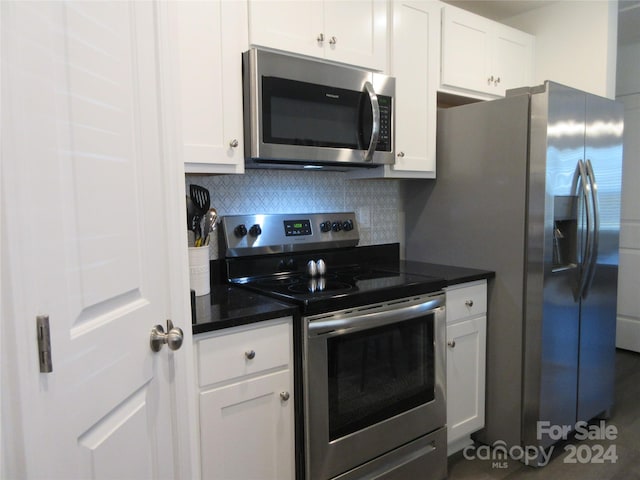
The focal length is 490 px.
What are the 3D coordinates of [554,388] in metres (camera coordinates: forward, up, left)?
(2.31, -0.70, -1.11)

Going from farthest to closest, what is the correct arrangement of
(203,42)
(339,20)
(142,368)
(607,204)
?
1. (607,204)
2. (339,20)
3. (203,42)
4. (142,368)

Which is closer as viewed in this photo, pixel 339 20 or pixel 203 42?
pixel 203 42

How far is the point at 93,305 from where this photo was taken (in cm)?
92

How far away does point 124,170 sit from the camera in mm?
1018

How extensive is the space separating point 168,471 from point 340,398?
75cm

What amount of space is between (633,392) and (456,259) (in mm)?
1633

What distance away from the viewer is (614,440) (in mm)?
2504

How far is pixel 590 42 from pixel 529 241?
4.53ft

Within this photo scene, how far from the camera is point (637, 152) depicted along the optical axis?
12.2 ft

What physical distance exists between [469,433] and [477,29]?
2073mm

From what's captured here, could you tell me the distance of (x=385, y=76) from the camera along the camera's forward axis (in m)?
2.22

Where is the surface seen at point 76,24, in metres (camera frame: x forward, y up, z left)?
(0.87, 0.38, 0.43)

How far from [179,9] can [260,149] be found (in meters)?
0.54

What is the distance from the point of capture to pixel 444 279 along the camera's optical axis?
2.15 m

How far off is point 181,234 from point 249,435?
0.79m

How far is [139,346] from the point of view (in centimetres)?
107

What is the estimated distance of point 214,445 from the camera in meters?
1.55

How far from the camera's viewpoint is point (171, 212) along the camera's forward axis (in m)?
1.17

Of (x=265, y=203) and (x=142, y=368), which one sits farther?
(x=265, y=203)

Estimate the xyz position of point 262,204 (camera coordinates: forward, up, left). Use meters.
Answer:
(2.27, 0.16, 0.27)

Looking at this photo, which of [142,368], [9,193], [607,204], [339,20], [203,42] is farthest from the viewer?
[607,204]

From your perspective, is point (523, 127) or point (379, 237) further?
point (379, 237)
